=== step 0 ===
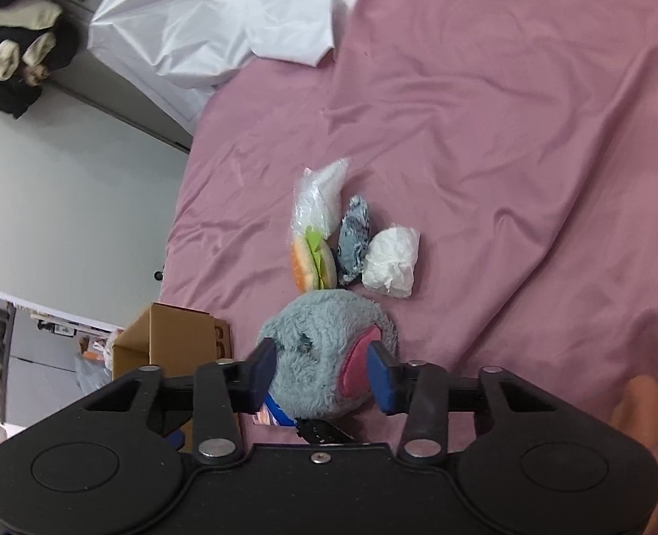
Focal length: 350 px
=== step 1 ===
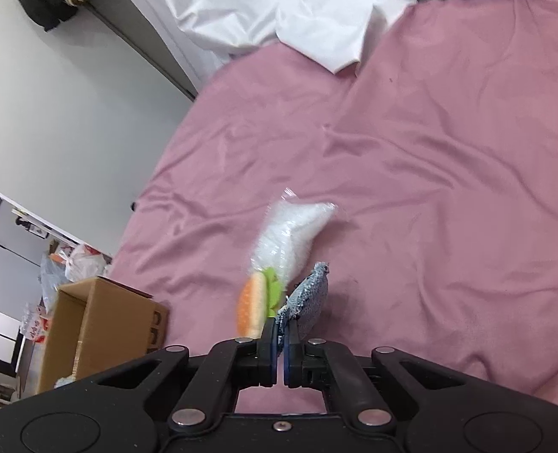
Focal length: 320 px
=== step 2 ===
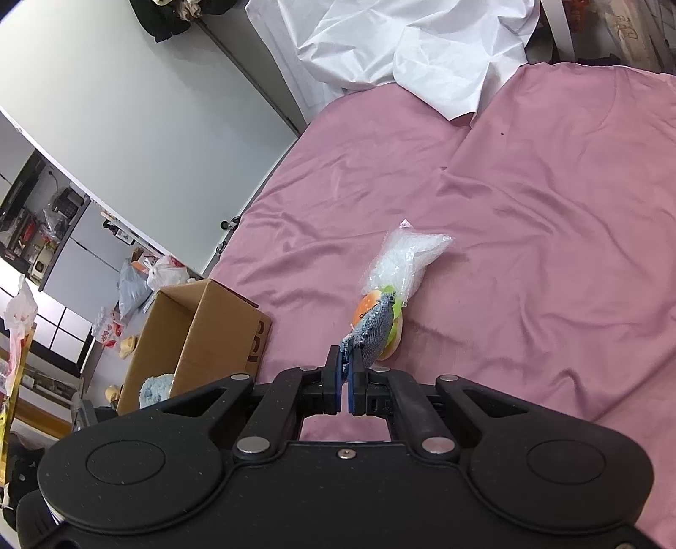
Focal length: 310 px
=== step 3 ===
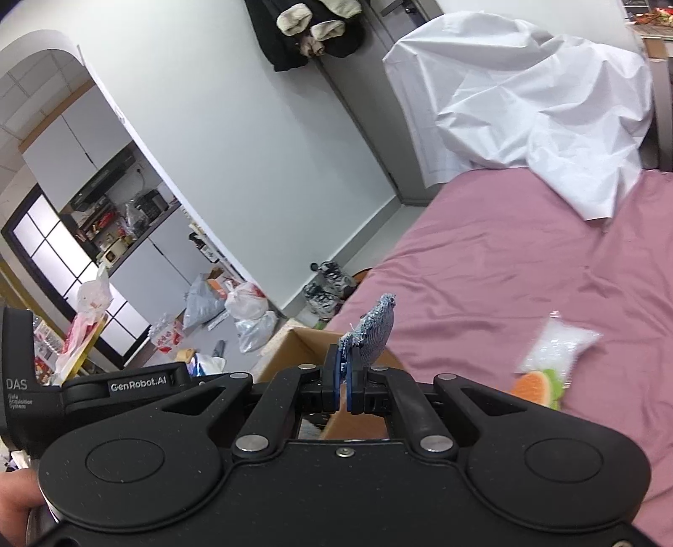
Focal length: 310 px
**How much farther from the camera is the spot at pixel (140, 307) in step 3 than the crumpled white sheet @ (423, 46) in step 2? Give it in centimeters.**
167.0 centimetres

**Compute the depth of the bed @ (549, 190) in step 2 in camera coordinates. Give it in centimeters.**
23.0 centimetres

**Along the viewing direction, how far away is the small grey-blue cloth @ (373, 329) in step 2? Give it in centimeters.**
14.5 centimetres

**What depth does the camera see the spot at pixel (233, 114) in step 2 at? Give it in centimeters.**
133.3 centimetres

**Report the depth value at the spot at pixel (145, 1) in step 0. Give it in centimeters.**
53.8 centimetres

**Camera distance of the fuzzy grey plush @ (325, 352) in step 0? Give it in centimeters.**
20.0 centimetres

